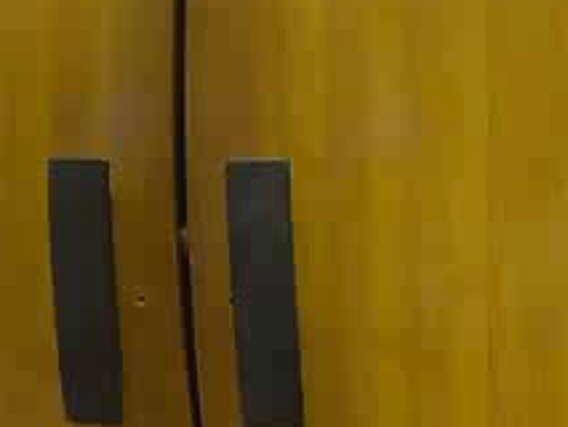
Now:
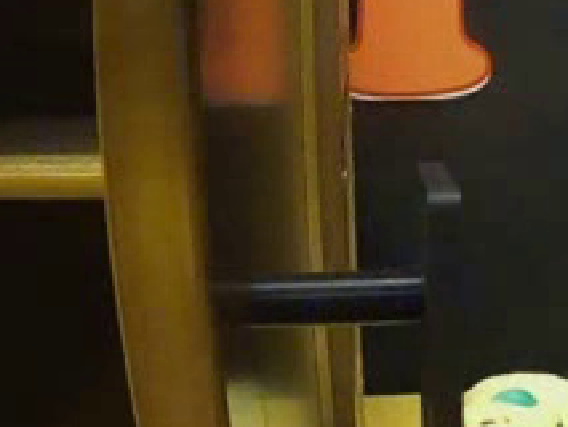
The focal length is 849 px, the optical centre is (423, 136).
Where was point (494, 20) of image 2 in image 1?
out of view
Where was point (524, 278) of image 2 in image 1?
out of view
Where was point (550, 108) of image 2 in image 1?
out of view
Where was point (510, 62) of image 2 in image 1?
out of view
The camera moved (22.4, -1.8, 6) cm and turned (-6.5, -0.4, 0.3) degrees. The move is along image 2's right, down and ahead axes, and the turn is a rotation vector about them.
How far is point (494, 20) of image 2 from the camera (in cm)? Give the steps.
Match in image 1: out of view, so can't triangulate
Estimated depth ≈ 101.9 cm
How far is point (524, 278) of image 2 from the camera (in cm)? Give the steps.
Match in image 1: out of view, so can't triangulate
Estimated depth ≈ 106.3 cm
